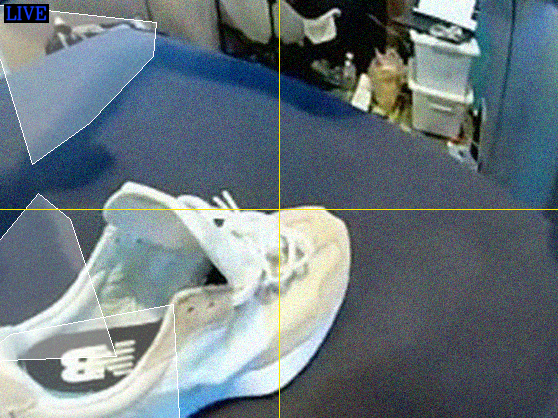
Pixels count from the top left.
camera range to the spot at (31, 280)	385 millimetres
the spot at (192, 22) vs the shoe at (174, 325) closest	The shoe at (174, 325)
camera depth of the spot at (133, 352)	265 millimetres
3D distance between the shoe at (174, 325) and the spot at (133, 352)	60 millimetres
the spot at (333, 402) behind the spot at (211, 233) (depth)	60 millimetres
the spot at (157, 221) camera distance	254 millimetres
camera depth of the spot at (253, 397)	303 millimetres
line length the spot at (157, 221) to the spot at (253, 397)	143 millimetres
